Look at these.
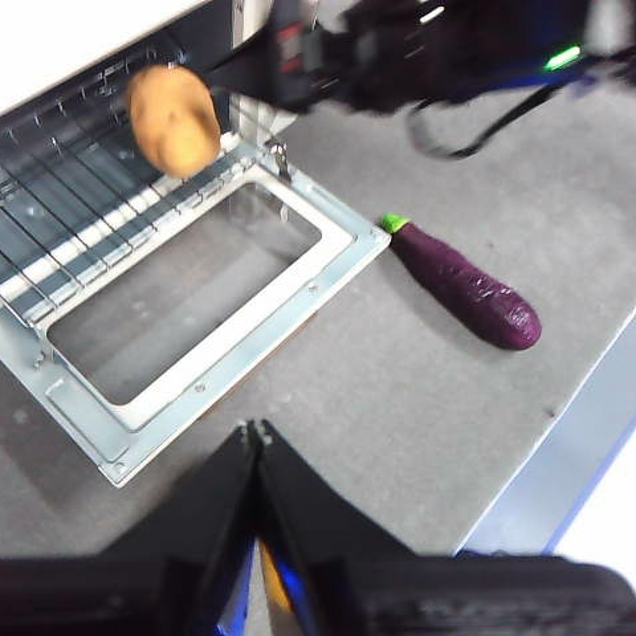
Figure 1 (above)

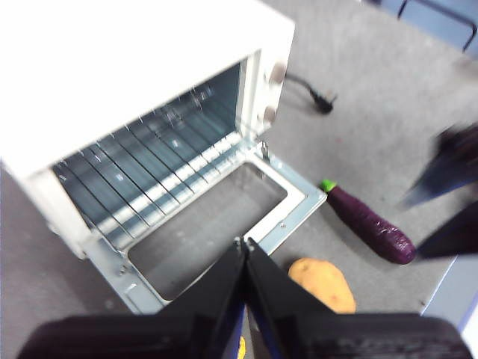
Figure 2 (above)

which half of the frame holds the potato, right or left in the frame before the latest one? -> left
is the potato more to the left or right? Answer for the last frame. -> right
